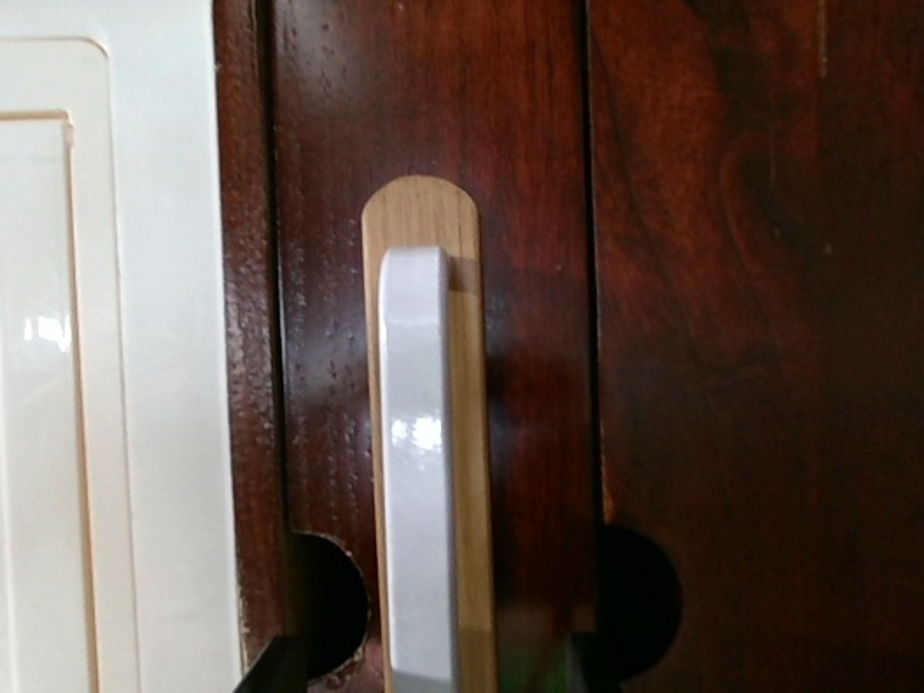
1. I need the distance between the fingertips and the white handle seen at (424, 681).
1.7 centimetres
